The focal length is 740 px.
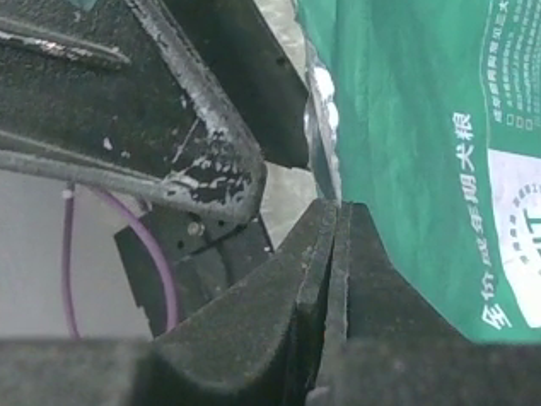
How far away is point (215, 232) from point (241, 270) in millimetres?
36

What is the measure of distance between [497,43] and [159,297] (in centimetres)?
44.5

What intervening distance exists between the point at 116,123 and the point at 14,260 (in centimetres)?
58.4

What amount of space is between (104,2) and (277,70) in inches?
2.27

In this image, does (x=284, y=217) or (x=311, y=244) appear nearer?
(x=311, y=244)

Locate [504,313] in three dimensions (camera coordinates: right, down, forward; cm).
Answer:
(6.2, 2.9, 19.5)

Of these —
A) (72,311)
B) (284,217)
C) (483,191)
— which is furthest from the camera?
(72,311)

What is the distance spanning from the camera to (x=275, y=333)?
81mm

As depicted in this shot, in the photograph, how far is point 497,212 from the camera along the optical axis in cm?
20.7

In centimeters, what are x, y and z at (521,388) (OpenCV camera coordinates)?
(1.1, 0.8, 3.2)

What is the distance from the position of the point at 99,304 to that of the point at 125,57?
0.522 metres

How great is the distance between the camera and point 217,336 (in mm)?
82

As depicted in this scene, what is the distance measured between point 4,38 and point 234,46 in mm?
60

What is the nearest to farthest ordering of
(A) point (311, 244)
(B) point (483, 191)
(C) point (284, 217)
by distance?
(A) point (311, 244) < (B) point (483, 191) < (C) point (284, 217)

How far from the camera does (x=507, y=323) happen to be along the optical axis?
194 millimetres

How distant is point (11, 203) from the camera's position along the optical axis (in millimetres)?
704

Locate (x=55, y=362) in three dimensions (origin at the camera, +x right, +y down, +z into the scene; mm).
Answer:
(-9, 7, 35)

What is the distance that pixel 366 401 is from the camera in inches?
1.28

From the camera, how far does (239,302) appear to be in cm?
9.5

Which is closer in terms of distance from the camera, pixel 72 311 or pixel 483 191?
pixel 483 191

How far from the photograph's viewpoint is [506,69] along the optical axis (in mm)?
215

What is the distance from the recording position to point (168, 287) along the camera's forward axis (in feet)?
1.989
